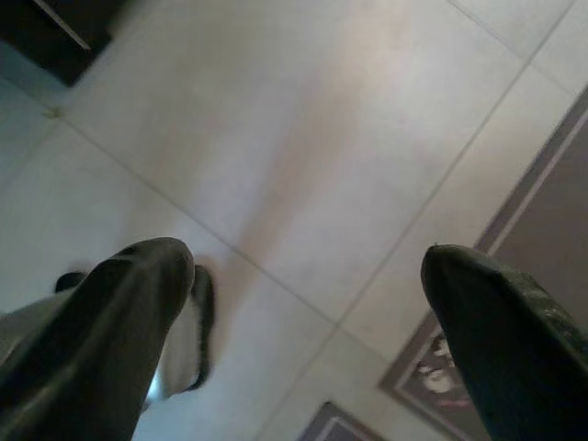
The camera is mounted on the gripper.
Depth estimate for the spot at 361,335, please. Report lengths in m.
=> Depth: 0.612m.
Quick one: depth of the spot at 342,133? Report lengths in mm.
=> It's 597mm away.
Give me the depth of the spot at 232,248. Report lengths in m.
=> I'd estimate 0.612m.
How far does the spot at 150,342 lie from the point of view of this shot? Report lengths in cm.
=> It's roughly 7.4cm from the lens.
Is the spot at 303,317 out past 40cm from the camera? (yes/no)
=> yes
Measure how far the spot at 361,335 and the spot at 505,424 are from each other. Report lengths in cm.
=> That's roughly 56.8cm.
